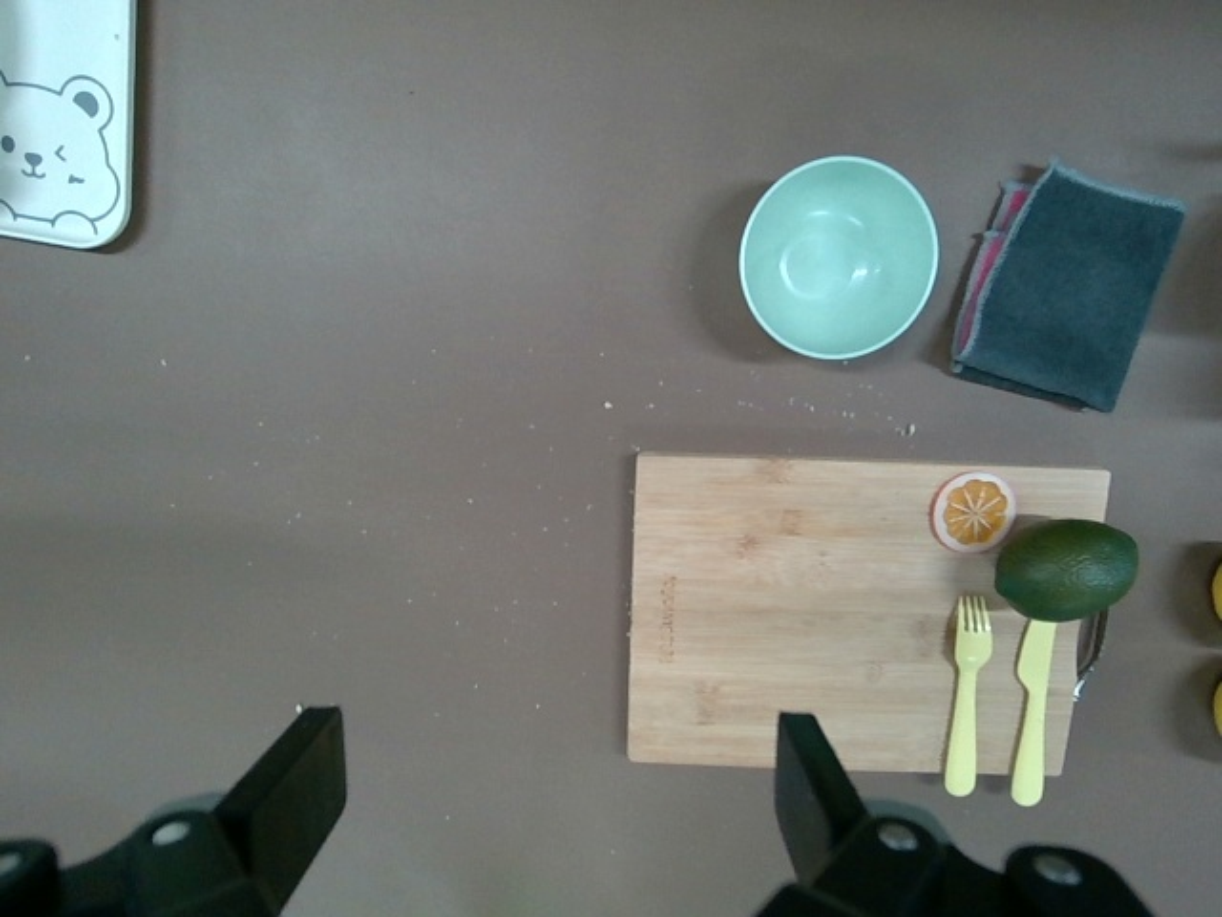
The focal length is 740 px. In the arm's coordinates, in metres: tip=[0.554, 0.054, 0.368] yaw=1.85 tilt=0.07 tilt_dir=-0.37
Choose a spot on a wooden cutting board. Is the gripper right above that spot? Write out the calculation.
Wooden cutting board: pixel (795, 583)
Going straight down, the gripper lands at: (616, 457)
Error right in the image ≈ 0.128 m
Error up in the image ≈ -0.091 m
Image right, in the arm's axes = (cos(yaw), sin(yaw)) = (cos(1.85), sin(1.85)) = (-0.276, 0.961)
Image up, in the arm's axes = (-sin(yaw), cos(yaw)) = (-0.961, -0.276)
Move = error right * image right + error up * image up = 0.128 * (-0.276, 0.961) + (-0.091) * (-0.961, -0.276) = (0.052, 0.148) m
New position = tip + move = (0.554, 0.054) + (0.052, 0.148) = (0.606, 0.202) m
Length of the move = sqrt(0.052^2 + 0.148^2) = 0.157 m
Lined up (within 0.02 m)? 0.157 >= 0.02, so no
